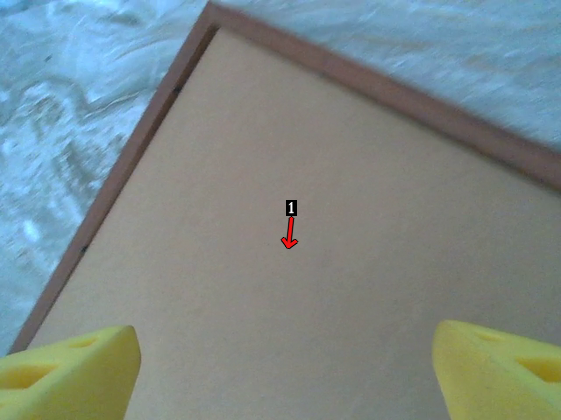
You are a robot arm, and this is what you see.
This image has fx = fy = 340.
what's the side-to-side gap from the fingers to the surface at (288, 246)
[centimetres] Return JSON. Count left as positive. {"left_cm": -0.4}
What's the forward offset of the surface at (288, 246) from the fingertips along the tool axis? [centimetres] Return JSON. {"estimate_cm": 11.8}
